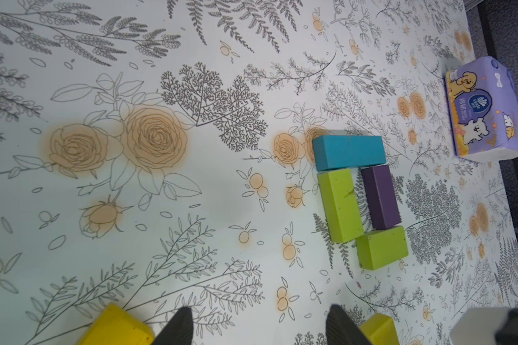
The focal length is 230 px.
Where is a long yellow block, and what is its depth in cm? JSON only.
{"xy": [118, 337], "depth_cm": 11.6}
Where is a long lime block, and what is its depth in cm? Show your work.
Position in the image: (336, 182)
Endpoints: (324, 209), (357, 202)
Apparent size = sqrt((357 - 324)^2 + (209 - 202)^2) = 34 px
Real size ≈ 3.2 cm
Distance from the camera = focal length * real size / apparent size = 230 * 3.2 / 34 = 21.6 cm
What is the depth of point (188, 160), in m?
0.16
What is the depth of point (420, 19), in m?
0.38
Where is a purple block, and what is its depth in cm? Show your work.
Position in the image: (378, 182)
Endpoints: (367, 200), (395, 194)
Apparent size = sqrt((395 - 367)^2 + (200 - 194)^2) = 29 px
Real size ≈ 3.0 cm
Distance from the camera = focal length * real size / apparent size = 230 * 3.0 / 29 = 23.8 cm
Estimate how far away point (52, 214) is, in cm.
12.2
